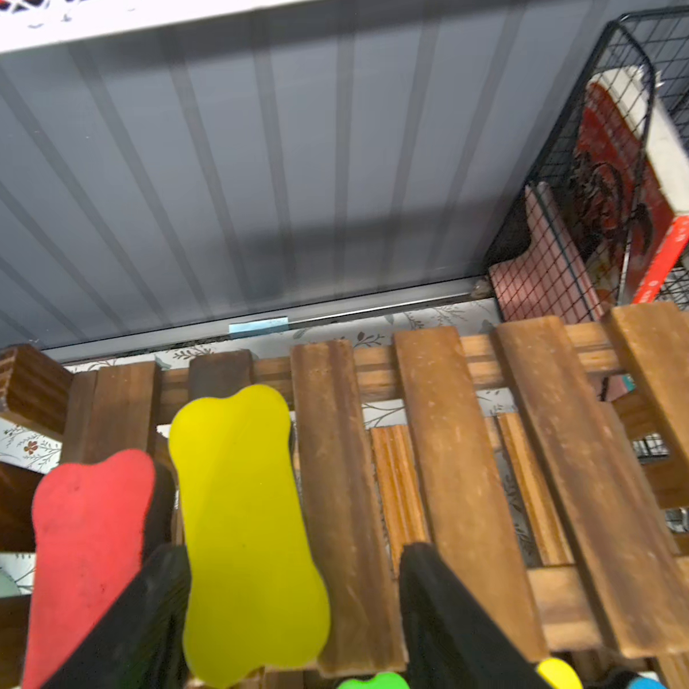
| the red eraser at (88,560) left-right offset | Left 0.06 m |
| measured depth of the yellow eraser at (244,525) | 0.11 m |
